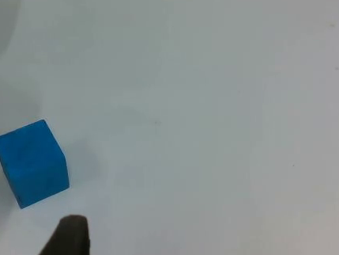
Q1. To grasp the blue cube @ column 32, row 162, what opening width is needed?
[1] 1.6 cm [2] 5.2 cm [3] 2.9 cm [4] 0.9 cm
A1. 2

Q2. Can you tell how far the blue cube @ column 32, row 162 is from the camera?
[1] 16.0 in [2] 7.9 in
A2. 1

